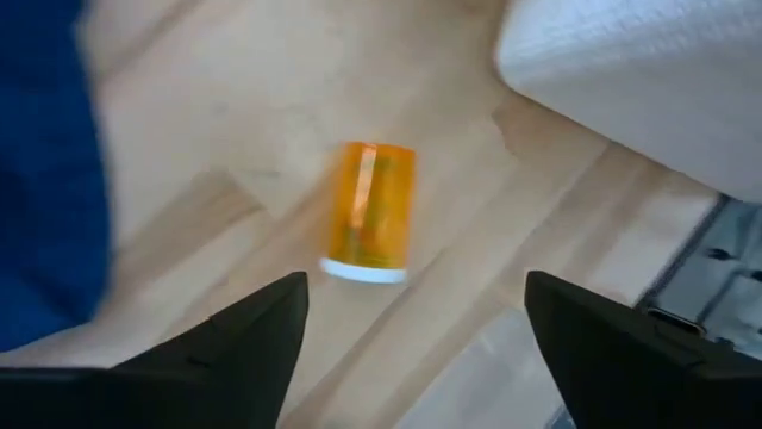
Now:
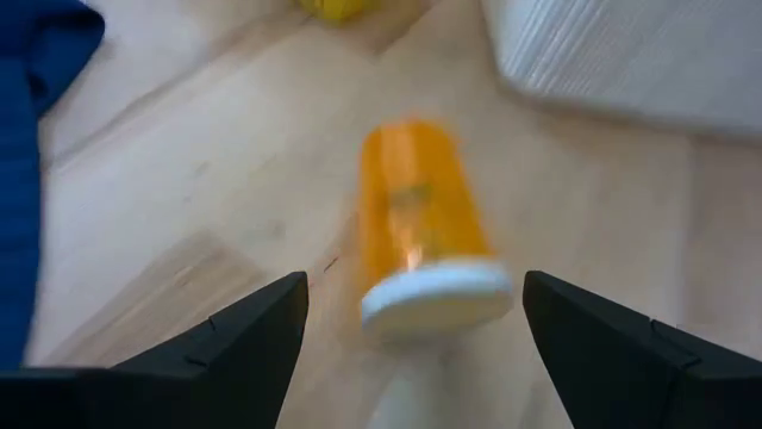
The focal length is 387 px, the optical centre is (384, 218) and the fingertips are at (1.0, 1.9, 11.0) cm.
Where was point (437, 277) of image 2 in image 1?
[366, 274]
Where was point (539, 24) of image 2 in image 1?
[535, 53]
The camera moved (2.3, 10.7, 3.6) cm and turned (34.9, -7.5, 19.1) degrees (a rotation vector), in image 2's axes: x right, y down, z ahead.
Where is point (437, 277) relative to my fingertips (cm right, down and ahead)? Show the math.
Match in image 1: (366, 274)
Lens distortion: small
Corrected for the turn = (366, 274) rotated by (-34.9, 7.5, -19.1) degrees = (497, 571)
Disparity in y = 571 − 277 = 294 px
Pixels from centre = 571 − 218 = 353 px
Depth = (focal length × move down − pixels from centre × move ahead) / disparity = (387 × 10.7 − 353 × 3.6) / 294 = (4140.9 − 1270.8) / 294 = 2870.1 / 294 = 9.8 cm
Right of the camera = (x − centre x) × depth / focal length = (437 − 384) × 9.8 / 387 = 1.3 cm
Down from the camera = (y − centre y) × depth / focal length = (277 − 218) × 9.8 / 387 = 1.5 cm
Offset = (right, down, depth) − fingertips = (1.3, 1.5, 9.8) − (1.0, 1.9, 11.0) = (0.3, -0.4, -1.2) cm
Would the fingertips close on that exact spot? yes
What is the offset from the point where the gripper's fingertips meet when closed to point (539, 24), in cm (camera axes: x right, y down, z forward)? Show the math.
Match in image 1: (535, 53)
Lens distortion: small
Corrected for the turn = (535, 53) rotated by (-34.9, 7.5, -19.1) degrees = (557, 246)
Disparity in y = 246 − 24 = 222 px
Pixels from centre = 246 − 218 = 28 px
Depth = (focal length × move down − pixels from centre × move ahead) / disparity = (387 × 10.7 − 28 × 3.6) / 222 = (4140.9 − 100.8) / 222 = 4040.1 / 222 = 18.2 cm
Right of the camera = (x − centre x) × depth / focal length = (539 − 384) × 18.2 / 387 = 7.3 cm
Down from the camera = (y − centre y) × depth / focal length = (24 − 218) × 18.2 / 387 = -9.1 cm
Offset = (right, down, depth) − fingertips = (7.3, -9.1, 18.2) − (1.0, 1.9, 11.0) = (6.3, -11.0, 7.2) cm
Would the fingertips close on that exact spot? no
